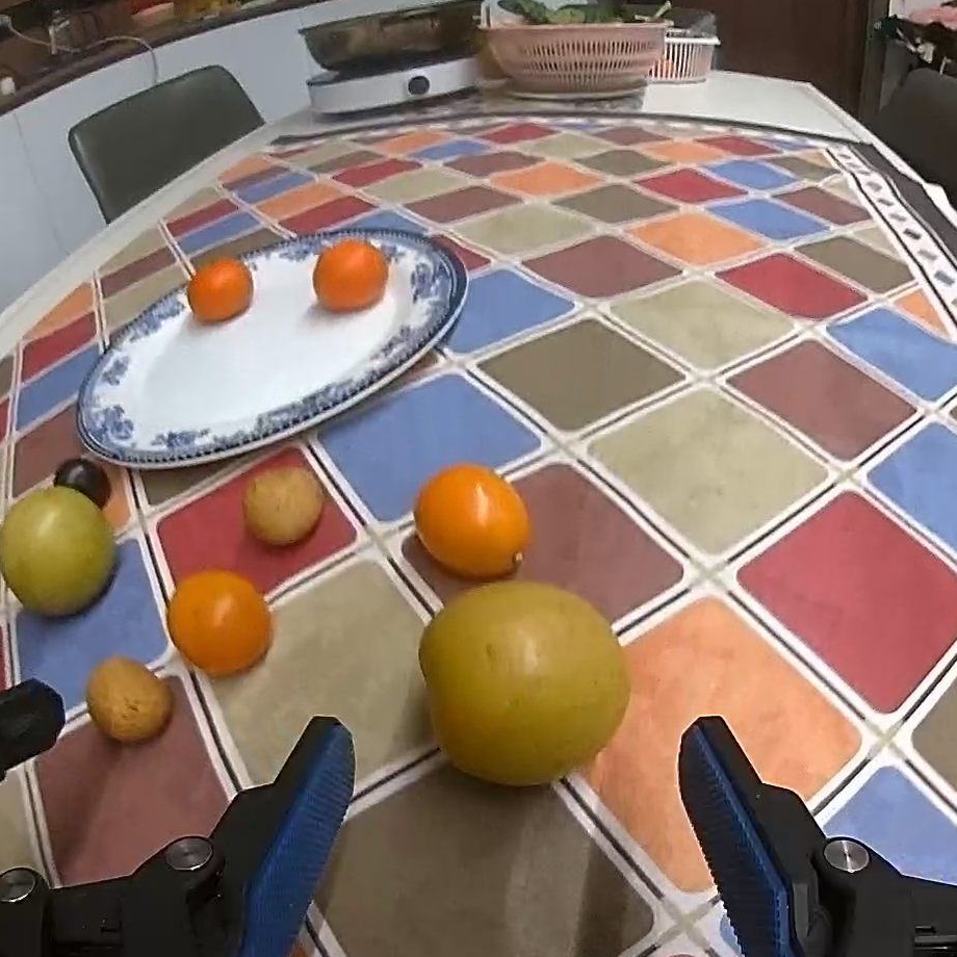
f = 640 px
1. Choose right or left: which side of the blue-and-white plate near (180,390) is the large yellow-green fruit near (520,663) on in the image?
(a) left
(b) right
(b) right
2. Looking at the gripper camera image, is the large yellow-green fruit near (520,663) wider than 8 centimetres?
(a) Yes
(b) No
(b) No
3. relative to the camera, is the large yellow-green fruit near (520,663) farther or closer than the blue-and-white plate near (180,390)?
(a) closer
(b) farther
(a) closer
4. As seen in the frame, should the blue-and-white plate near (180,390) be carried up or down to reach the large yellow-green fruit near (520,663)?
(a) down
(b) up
(a) down
